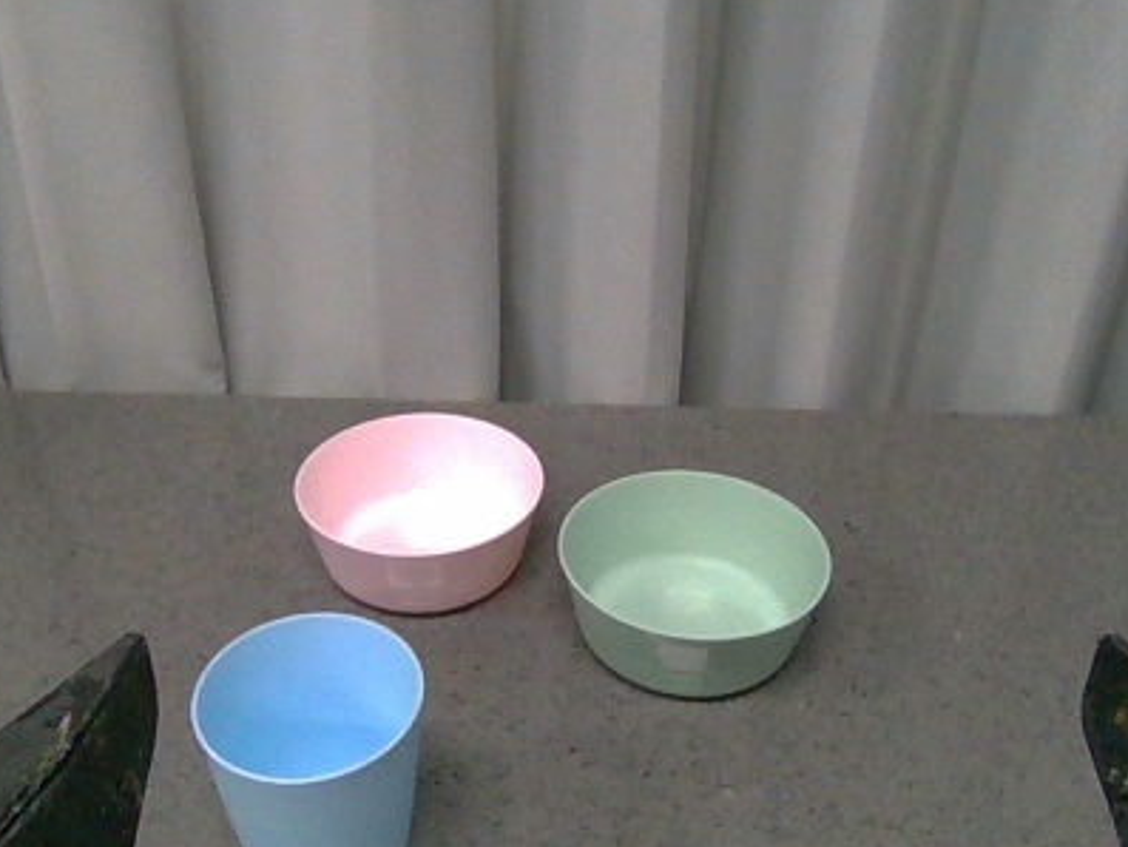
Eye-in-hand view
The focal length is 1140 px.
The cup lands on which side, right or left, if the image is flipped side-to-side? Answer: right
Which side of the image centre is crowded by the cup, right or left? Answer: left
